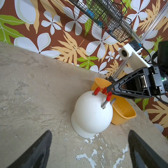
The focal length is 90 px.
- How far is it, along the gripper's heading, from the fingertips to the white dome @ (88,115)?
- 4.6 in.
